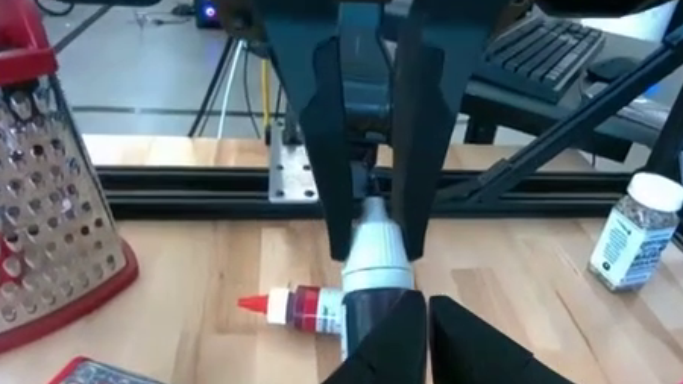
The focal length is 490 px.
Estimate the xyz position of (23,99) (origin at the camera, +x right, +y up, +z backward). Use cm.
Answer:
(-19.4, 5.6, -32.0)

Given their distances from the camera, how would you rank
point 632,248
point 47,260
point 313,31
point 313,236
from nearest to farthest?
point 313,31, point 47,260, point 632,248, point 313,236

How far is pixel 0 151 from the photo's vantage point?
0.318 meters

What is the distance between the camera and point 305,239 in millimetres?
481

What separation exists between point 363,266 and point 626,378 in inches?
13.63

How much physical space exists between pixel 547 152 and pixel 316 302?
0.294m

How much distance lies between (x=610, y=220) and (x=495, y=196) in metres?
0.121

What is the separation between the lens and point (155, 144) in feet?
1.987

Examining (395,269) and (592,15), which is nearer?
(395,269)

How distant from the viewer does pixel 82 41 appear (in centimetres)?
343.6

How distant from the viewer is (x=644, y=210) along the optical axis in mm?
398

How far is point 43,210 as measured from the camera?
1.134ft

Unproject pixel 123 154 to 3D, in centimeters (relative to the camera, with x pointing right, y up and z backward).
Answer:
(-24.5, 4.2, -58.2)

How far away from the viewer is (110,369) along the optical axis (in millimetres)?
293

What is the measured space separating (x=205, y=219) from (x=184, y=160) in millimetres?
110

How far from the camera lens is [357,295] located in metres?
0.114

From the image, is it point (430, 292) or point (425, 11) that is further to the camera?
point (430, 292)

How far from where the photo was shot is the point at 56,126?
342 mm

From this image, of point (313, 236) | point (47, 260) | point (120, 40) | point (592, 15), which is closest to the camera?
point (592, 15)

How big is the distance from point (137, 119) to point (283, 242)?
7.537 ft

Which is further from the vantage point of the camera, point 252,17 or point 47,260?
point 47,260

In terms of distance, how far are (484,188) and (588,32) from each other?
0.606m

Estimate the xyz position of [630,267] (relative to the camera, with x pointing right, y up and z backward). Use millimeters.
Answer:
(262, -68, -419)
